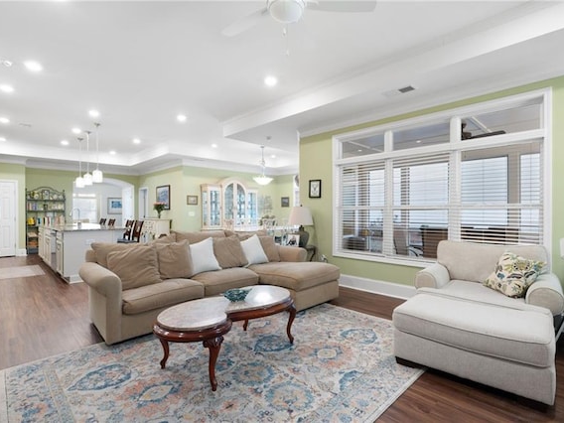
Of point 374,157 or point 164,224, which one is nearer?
point 374,157

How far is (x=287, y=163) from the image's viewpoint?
1030cm

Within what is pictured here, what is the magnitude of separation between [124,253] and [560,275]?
15.0 feet

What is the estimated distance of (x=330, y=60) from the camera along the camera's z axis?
11.6 feet

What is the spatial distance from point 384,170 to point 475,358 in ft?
9.91

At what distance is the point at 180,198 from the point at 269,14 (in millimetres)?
7424

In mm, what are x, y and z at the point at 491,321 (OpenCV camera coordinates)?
(1466, 769, 2056)

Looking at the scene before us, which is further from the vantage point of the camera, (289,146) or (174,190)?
(174,190)

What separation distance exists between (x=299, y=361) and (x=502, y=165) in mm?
3243

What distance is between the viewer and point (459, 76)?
3.33 meters

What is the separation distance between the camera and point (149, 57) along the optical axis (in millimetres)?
3608

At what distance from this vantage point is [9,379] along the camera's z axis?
2.32m

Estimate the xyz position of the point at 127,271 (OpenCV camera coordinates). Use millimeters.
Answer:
(-1582, 618, 3193)

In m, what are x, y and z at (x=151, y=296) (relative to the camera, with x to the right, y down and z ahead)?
(-1.25, 0.82, 2.97)

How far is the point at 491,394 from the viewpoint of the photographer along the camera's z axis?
2.00m

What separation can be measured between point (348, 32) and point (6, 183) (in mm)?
9900

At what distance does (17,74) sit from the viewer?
4141mm

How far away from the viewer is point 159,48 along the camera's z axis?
3.41 meters

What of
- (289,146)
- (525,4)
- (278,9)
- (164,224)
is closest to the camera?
(278,9)

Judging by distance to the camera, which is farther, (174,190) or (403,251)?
(174,190)

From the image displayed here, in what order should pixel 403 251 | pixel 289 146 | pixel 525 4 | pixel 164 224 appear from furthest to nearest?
pixel 164 224, pixel 289 146, pixel 403 251, pixel 525 4

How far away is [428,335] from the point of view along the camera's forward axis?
2.22 meters

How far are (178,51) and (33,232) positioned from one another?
8.93m
